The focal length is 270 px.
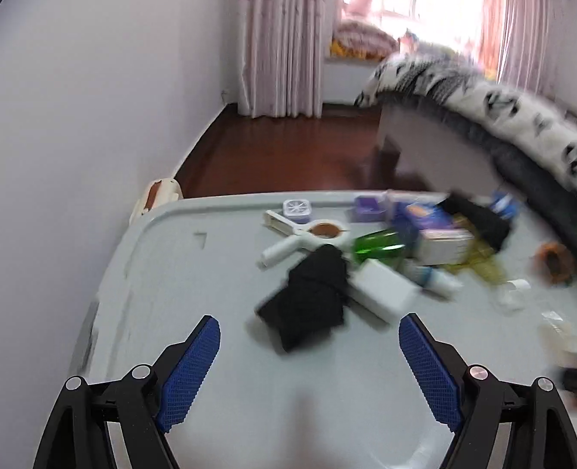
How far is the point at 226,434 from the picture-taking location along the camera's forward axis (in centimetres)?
14.0

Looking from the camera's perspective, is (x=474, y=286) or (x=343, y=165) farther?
(x=343, y=165)

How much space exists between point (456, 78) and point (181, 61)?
3.262 ft

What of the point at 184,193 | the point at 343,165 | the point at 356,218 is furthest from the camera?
the point at 343,165

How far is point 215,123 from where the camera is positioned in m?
1.442

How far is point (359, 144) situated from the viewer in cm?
144.0

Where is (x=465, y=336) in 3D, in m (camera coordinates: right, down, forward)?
(0.160, 0.092, 0.189)

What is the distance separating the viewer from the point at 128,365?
17.3 cm

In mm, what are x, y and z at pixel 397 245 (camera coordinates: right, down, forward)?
(108, 10, 246)

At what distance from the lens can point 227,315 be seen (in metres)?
0.215

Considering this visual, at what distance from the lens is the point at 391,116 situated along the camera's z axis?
1151mm

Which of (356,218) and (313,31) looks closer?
(356,218)

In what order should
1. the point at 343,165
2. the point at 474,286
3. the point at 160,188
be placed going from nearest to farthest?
1. the point at 474,286
2. the point at 160,188
3. the point at 343,165

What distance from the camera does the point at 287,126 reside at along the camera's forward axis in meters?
1.646

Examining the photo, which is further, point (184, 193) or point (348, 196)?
point (184, 193)

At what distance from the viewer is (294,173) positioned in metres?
1.183

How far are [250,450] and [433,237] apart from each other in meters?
0.229

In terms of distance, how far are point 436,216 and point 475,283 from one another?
3.50 inches

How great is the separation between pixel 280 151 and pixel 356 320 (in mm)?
1253

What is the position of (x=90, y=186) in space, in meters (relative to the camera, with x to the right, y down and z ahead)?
(-0.434, -0.111, 0.451)

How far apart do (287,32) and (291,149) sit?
0.829m

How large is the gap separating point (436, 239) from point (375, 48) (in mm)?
1897

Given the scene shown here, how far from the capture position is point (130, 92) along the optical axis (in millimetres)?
557
